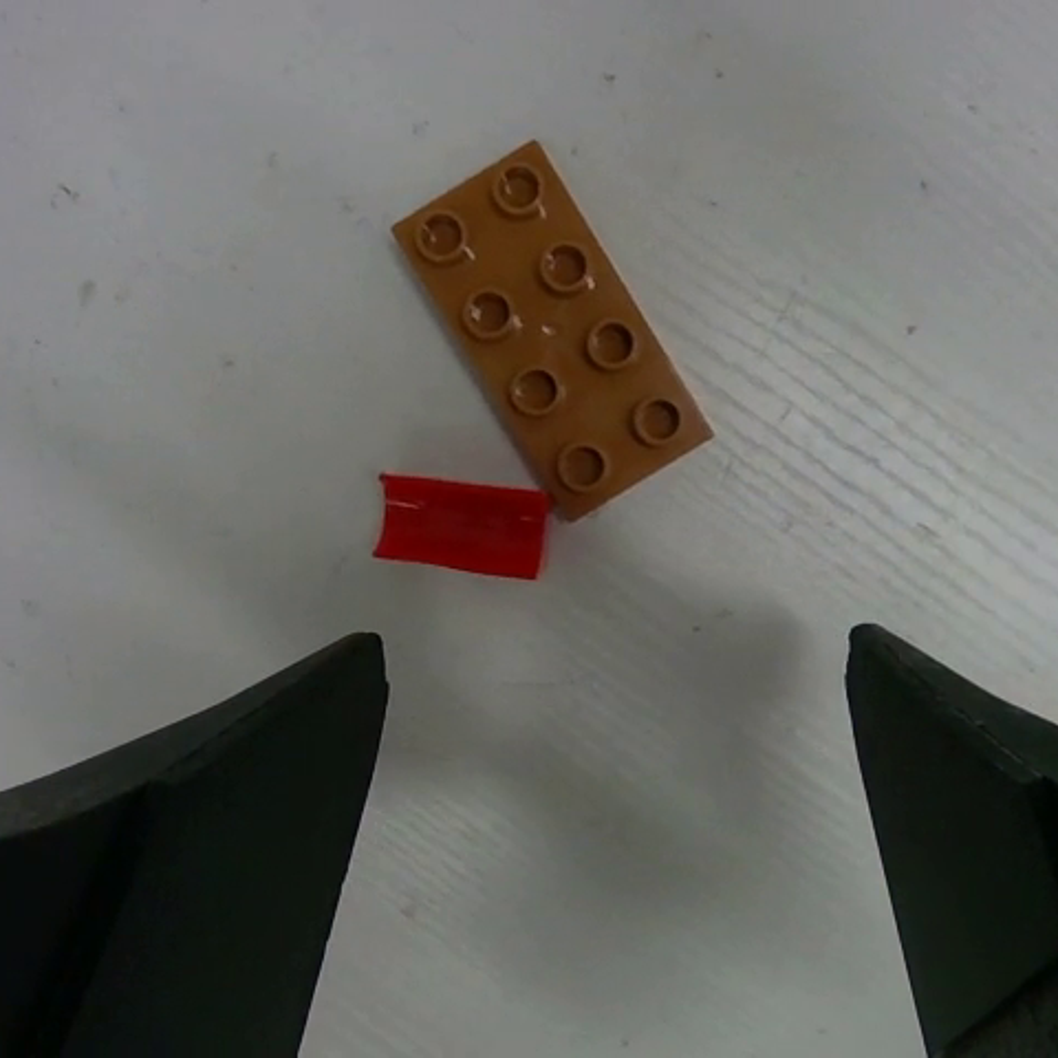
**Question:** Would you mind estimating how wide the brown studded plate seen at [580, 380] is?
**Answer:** Close to 3.2 centimetres.

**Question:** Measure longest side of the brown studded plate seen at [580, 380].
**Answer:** It's about 6.2 centimetres long.

